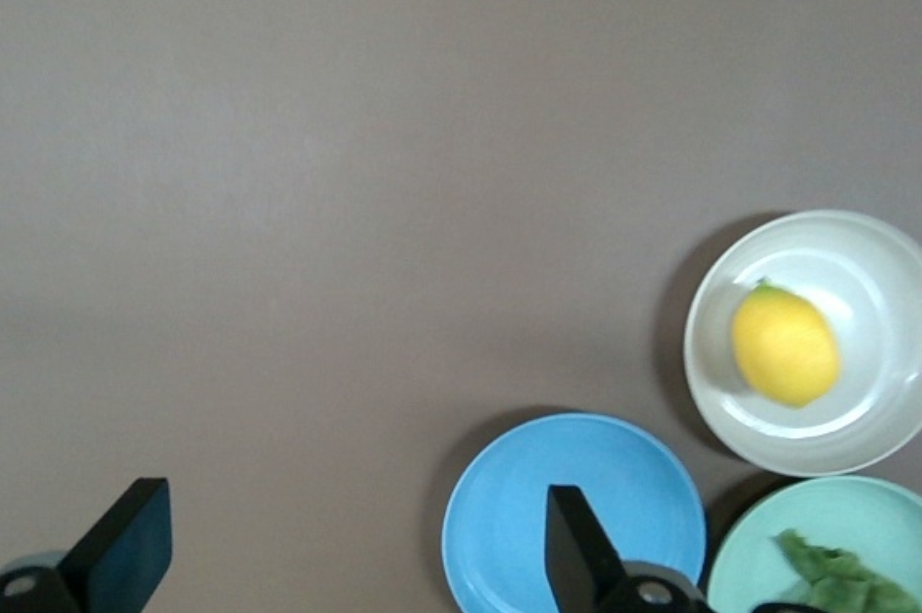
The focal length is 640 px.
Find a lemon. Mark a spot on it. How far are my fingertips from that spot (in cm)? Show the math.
Where the fingertips would meet: at (359, 515), depth ~ 16.4 cm
Lemon: at (784, 341), depth ~ 43.9 cm
Ahead = object depth - fingertip depth = 43.9 - 16.4 = 27.5 cm
Right of the fingertips ~ 27.7 cm
Down from the fingertips ~ -1.5 cm
Total distance = sqrt(ahead**2 + right**2 + down**2) = sqrt(27.5**2 + 27.7**2 + (-1.5)**2) = 39.1 cm
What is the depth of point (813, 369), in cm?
43.4
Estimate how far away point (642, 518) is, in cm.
49.2
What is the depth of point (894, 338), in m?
0.48
